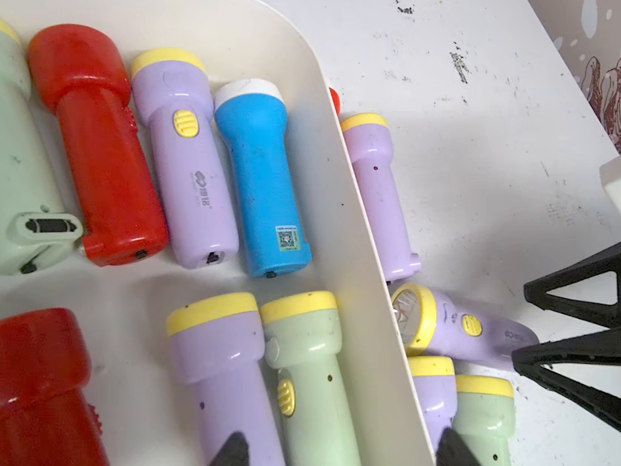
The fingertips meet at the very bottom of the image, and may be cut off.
Query: How far forward must the end effector still travel before its fingertips come level with the cream storage box at pixel (363, 228)? Measure in inches.
Result: 4.7 inches
Query: Should the end effector go left or right so it's aligned with the cream storage box at pixel (363, 228)?
Result: right
